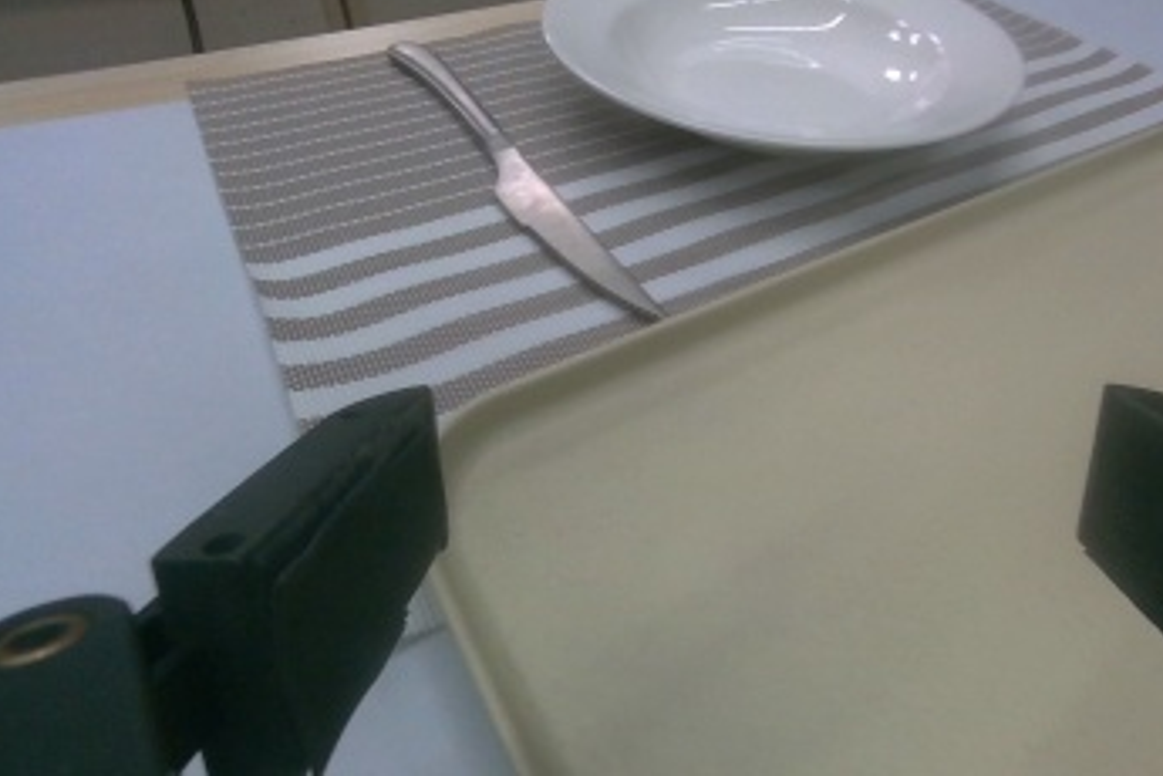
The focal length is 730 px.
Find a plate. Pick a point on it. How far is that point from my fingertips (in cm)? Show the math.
Where the fingertips would meet: pixel (753, 420), depth ≈ 11.4 cm
Plate: pixel (783, 59), depth ≈ 36.2 cm
Forward = object depth - fingertip depth = 36.2 - 11.4 = 24.8 cm
Right of the fingertips ≈ 3.6 cm
Down from the fingertips ≈ -16.3 cm
Straight-line distance = sqrt(forward^2 + right^2 + down^2) = sqrt(24.8^2 + 3.6^2 + (-16.3)^2) = 29.9 cm
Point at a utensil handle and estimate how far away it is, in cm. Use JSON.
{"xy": [409, 55], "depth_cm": 34.6}
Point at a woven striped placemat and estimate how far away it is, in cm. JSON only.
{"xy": [416, 295], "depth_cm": 23.6}
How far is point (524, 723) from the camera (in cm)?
15.0
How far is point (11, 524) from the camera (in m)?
0.17
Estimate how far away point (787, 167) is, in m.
0.30
